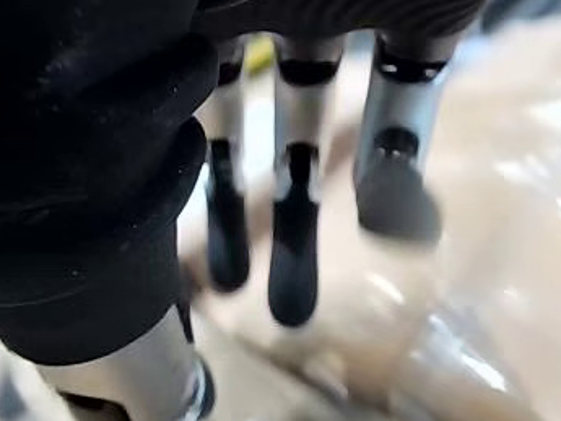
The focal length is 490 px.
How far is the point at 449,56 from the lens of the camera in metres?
0.112

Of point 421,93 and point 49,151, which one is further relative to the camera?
point 421,93

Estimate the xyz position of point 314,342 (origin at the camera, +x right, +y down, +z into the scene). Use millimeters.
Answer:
(9, 35, 132)

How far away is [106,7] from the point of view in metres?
0.048

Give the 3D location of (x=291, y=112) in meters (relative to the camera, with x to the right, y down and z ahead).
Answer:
(0.003, -0.026, 0.133)

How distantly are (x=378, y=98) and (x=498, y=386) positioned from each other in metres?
0.067

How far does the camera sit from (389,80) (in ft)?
0.379

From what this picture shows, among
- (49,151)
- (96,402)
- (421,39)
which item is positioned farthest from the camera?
(421,39)

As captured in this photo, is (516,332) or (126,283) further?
(516,332)

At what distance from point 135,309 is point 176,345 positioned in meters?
0.014

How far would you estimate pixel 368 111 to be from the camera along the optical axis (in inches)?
4.89

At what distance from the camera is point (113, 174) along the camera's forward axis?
0.054m

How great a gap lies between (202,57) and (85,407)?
0.182ft

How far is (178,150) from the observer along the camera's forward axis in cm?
6.5

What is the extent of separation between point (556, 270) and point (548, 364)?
0.029 meters

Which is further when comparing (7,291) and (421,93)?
(421,93)

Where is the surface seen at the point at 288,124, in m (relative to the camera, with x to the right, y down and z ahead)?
(0.002, -0.023, 0.135)

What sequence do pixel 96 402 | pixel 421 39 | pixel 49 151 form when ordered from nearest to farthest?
pixel 49 151 < pixel 96 402 < pixel 421 39

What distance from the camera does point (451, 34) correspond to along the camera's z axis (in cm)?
10.2

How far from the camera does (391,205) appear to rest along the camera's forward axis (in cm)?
11.9

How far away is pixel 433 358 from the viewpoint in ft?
0.373

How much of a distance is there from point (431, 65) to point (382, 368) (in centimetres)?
6.9

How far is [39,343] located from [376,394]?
0.245 ft
